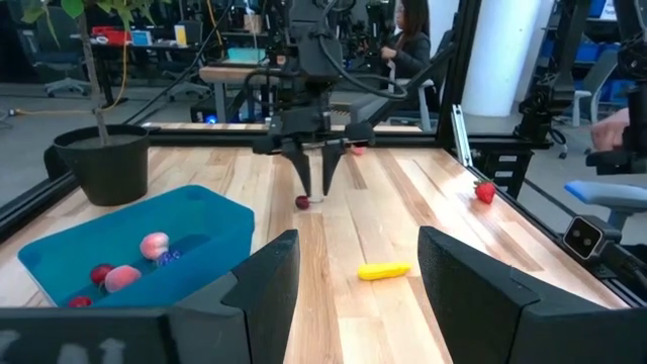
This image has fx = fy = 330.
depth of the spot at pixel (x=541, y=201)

around 102.1 inches

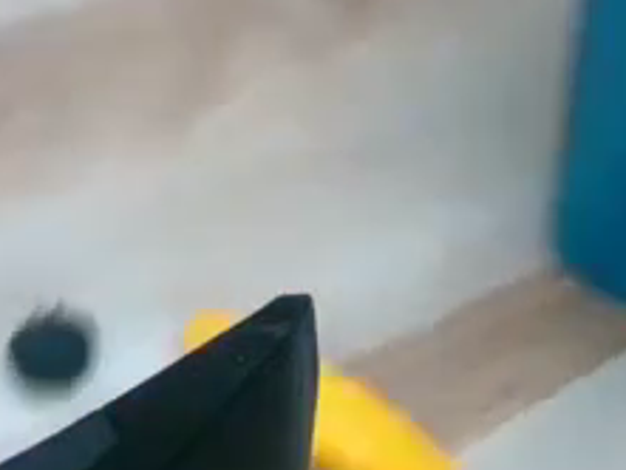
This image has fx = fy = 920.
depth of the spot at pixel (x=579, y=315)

around 8.5 inches

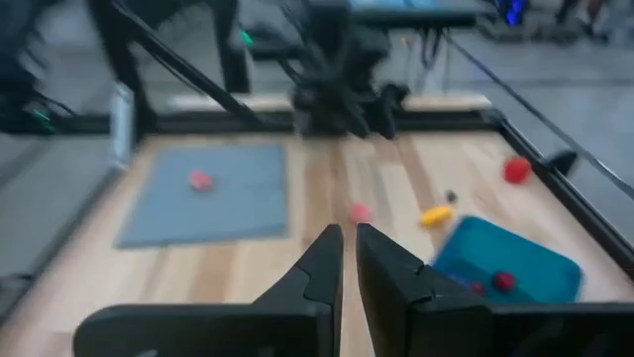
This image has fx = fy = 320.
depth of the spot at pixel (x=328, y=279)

around 2.7 inches

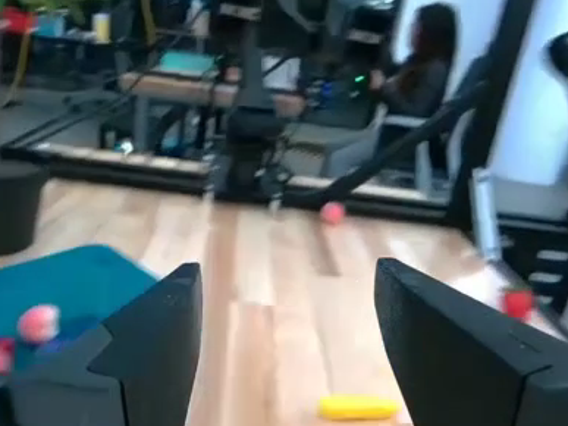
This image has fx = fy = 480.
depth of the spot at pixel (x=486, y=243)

around 30.2 inches

